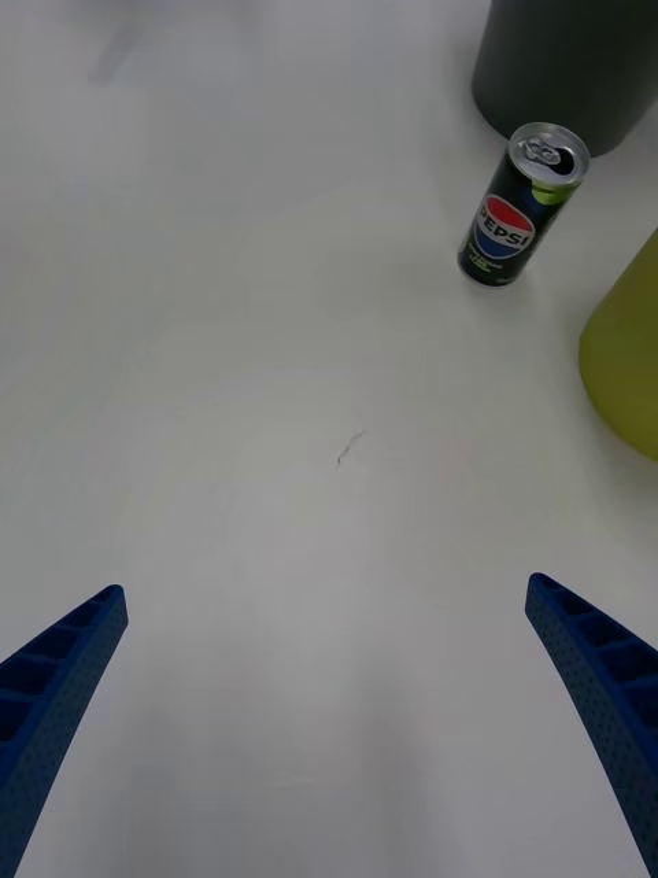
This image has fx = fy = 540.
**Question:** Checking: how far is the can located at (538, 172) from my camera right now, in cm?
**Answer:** 32.8 cm.

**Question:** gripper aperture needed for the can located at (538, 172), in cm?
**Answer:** 4.7 cm.

